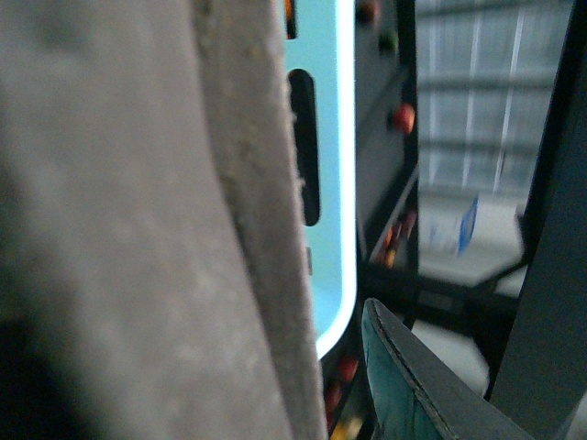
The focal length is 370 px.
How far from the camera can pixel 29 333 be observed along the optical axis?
4.3 cm

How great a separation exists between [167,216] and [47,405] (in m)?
0.027

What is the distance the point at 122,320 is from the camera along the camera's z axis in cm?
4.7

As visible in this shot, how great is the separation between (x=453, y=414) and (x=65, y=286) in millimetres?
65

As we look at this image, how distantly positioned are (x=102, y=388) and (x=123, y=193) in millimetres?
24

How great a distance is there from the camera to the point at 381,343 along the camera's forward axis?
8.2cm

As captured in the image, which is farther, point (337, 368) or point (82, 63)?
point (337, 368)

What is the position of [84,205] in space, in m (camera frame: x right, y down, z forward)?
(-0.026, -0.002, 0.045)

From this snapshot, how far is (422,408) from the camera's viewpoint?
6.8cm

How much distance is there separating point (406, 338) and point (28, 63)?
82 millimetres

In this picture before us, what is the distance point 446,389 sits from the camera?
2.68 inches

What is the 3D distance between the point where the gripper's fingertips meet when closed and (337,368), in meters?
0.037

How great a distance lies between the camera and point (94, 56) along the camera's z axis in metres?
0.045

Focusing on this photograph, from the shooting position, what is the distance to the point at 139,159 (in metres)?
0.049

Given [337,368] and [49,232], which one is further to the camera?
[337,368]

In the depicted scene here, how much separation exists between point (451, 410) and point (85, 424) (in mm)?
58

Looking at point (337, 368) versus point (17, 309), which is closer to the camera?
point (17, 309)

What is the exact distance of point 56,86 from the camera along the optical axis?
0.044 metres

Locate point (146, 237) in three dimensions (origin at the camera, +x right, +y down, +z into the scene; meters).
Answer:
(-0.020, 0.002, 0.049)

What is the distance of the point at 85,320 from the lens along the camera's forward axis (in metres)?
0.045

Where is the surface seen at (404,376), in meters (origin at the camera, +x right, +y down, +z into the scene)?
(0.022, 0.030, 0.073)

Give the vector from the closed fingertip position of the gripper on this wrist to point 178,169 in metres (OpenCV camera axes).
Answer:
(-0.025, -0.029, -0.049)
